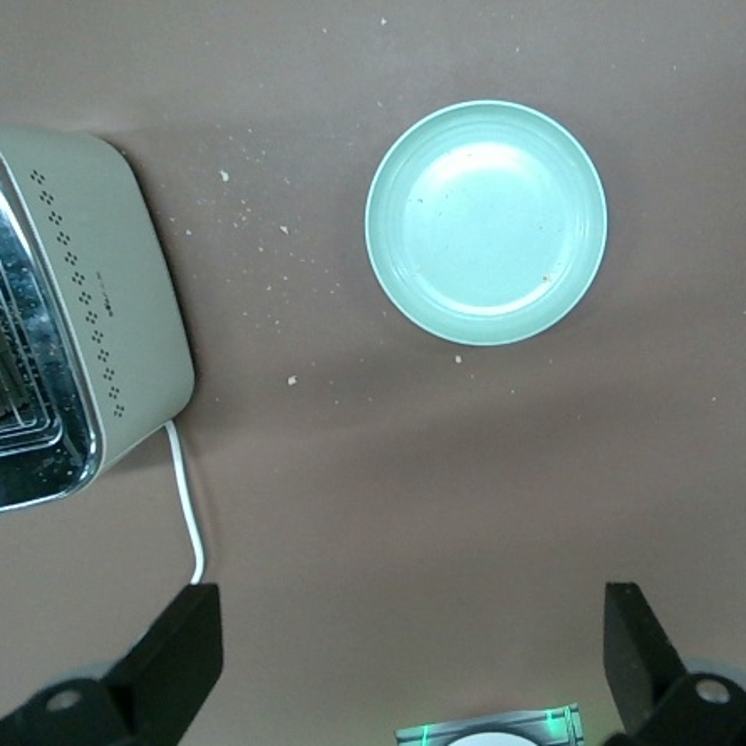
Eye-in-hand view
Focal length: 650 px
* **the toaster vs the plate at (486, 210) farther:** plate
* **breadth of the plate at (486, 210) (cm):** 19.8
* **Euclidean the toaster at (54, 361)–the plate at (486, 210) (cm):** 33.6
